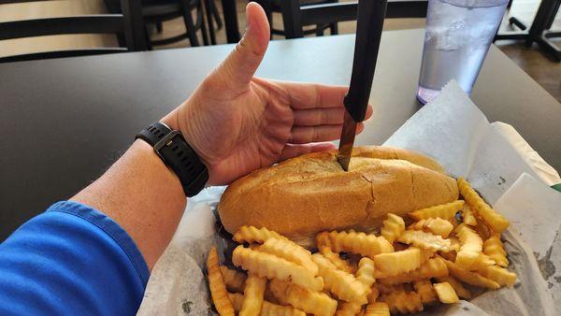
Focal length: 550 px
### longest dimension the sandwich at pixel (336,193)
Reply in plain English.
7.9 inches.

### Give an estimate of the distance between the french fry at pixel (275,267) and the wristwatch at pixel (177,156). Reply in plain English.
Approximately 6.1 inches.

### To pick up the french fry at pixel (275,267), how wide is it across? Reply in plain English.
It measures about 0.6 inches.

### Give me the range from the camera to the sandwich at pixel (336,193). Reply in plain English.
The depth is 18.4 inches.

